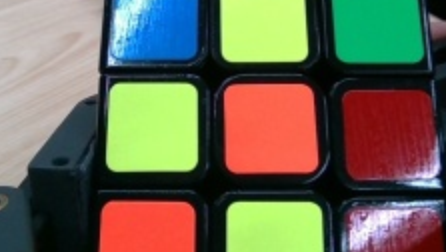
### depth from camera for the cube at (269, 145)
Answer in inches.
3.0 inches

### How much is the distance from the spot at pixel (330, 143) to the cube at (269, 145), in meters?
0.011 meters

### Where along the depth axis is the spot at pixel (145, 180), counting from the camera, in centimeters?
7.6 centimeters

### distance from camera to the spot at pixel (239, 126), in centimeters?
7.6 centimeters

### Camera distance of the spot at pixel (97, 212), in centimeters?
7.5 centimeters

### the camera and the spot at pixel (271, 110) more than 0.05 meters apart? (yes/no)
yes

